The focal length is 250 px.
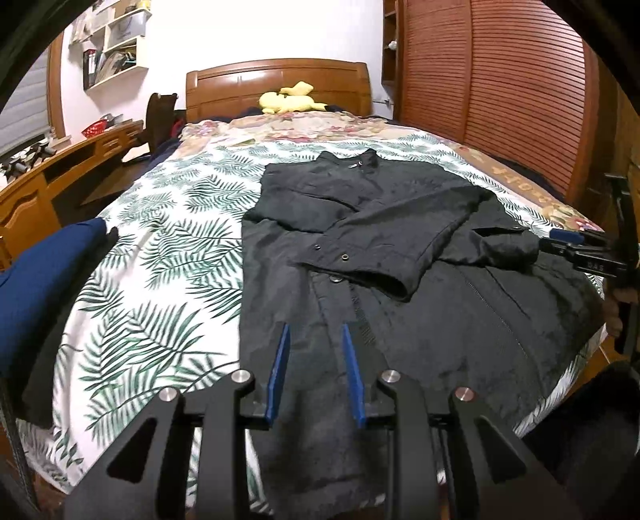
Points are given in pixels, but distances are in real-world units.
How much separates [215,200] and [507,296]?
0.508m

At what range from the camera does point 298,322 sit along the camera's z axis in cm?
19.8

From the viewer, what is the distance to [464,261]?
0.270 metres

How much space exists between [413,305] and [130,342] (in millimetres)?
279

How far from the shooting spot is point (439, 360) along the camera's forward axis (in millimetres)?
160

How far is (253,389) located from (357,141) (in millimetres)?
996

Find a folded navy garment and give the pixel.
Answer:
(44, 288)

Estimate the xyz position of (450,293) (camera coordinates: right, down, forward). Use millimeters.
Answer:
(138, 28, 226)

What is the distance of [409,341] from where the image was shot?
17.7 cm

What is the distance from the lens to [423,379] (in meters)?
0.148

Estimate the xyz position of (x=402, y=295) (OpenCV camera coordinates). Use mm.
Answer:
(82, 29, 225)

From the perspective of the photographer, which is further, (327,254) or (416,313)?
(327,254)

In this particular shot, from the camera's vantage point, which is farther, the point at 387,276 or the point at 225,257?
the point at 225,257

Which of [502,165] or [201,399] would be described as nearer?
[201,399]

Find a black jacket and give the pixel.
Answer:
(400,248)

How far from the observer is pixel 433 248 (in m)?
0.272

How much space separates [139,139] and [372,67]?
1.955 metres

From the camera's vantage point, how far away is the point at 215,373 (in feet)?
0.524

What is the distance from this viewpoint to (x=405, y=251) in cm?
26.2

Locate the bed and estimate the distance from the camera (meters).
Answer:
(168, 256), 0.300 meters
